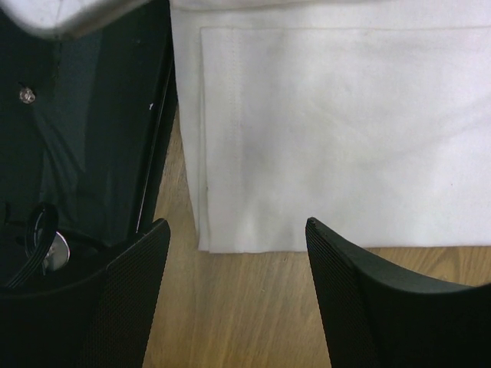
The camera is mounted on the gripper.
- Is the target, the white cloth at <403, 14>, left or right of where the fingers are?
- right
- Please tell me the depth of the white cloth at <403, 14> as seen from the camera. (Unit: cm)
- 16.3 centimetres
